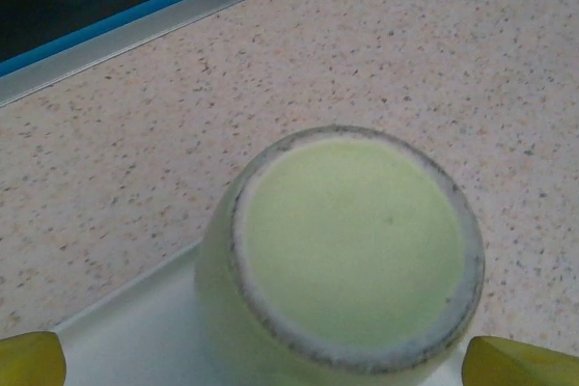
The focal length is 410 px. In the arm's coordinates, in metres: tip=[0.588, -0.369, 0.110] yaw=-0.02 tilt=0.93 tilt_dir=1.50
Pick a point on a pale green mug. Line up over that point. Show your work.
Pale green mug: at (316, 339)
Spot straight below the gripper: (261, 357)
Error right in the image ≈ 0.009 m
Error up in the image ≈ 0.001 m
Image right, in the arm's axes = (cos(yaw), sin(yaw)) = (cos(-0.02), sin(-0.02)) = (1.000, -0.020)
Image up, in the arm's axes = (-sin(yaw), cos(yaw)) = (0.020, 1.000)
Move = error right · image right + error up · image up = 0.009 · (1.000, -0.020) + 0.001 · (0.020, 1.000) = (0.009, 0.001) m
Target = tip + move = (0.588, -0.369) + (0.009, 0.001) = (0.597, -0.368) m
Length of the move = √(0.009² + 0.001²) = 0.009 m
Lined up before moving (within 0.02 m)? 0.009 < 0.02, so yes
